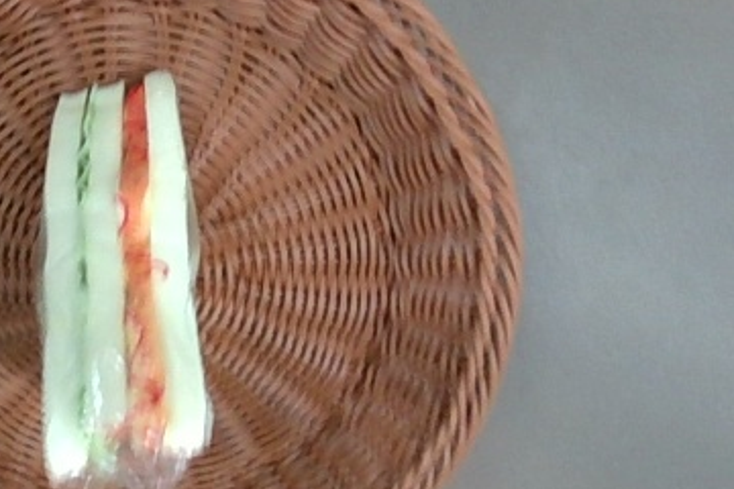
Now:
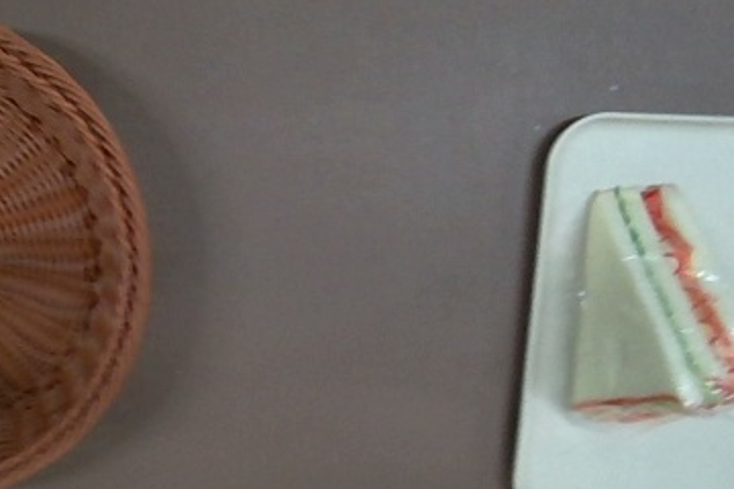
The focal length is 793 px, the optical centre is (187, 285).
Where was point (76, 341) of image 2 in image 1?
[283, 459]
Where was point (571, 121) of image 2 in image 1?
out of view
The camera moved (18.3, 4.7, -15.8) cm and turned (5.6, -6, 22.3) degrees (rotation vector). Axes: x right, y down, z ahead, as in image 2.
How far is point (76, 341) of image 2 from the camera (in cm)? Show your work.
Match in image 1: (283, 459)
Lens distortion: small
Without the rotation = (283, 459) rotated by (-5.6, 6, -22.3) degrees = (448, 476)
Shift in x = 448 - 76 = 372 px
Pixels from centre = 448 - 187 = 261 px
Depth = (focal length * move right - pixels from centre * move ahead) / shift = (793 * 18.3 - 261 * (-15.8)) / 372 = (14511.9 - (-4123.8)) / 372 = 18635.7 / 372 = 50.1 cm
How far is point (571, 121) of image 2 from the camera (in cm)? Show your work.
Match in image 1: out of view, so can't triangulate
Depth by eye ≈ 48.1 cm
